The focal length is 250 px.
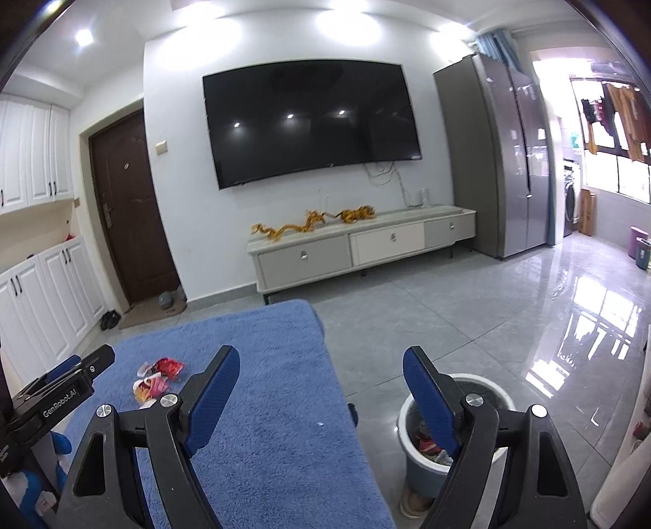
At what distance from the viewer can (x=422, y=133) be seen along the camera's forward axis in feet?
5.68

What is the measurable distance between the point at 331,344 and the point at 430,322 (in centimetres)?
51.7

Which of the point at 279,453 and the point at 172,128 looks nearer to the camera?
the point at 279,453

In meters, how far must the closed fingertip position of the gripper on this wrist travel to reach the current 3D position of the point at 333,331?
1.17

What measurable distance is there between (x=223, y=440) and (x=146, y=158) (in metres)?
2.55

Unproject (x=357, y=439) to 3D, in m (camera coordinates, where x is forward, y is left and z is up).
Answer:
(0.253, -0.043, -0.186)

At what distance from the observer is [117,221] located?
184.6cm

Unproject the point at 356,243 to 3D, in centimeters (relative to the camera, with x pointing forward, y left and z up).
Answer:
(161.4, -22.9, 26.2)

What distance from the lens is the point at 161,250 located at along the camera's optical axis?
2.08 meters

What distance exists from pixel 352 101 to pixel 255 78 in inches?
27.87

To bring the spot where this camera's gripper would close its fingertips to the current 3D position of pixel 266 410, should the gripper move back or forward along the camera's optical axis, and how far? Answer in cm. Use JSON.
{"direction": "forward", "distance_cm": 18.4}

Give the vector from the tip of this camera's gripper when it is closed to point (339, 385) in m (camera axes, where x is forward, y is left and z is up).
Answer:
(0.214, -0.025, -0.113)

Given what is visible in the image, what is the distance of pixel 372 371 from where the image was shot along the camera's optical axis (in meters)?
0.96

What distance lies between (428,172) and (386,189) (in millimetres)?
473

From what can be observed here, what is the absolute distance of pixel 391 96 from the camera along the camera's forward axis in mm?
1489

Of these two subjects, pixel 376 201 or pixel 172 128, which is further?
pixel 376 201

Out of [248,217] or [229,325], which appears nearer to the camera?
[229,325]

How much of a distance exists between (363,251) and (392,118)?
3.573 ft

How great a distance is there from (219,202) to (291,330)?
1.40 m

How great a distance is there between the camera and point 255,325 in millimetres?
531

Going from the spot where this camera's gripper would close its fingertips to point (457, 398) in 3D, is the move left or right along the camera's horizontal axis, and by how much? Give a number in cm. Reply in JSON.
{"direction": "right", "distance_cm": 4.7}

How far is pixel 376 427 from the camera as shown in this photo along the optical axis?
71.0 centimetres

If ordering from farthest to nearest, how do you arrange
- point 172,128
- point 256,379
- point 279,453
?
point 172,128 → point 256,379 → point 279,453

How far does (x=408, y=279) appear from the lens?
5.466ft

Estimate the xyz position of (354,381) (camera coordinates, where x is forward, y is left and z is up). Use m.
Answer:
(0.928, -0.130, -0.389)

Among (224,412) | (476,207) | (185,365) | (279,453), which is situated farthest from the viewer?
(476,207)

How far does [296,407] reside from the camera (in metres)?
0.31
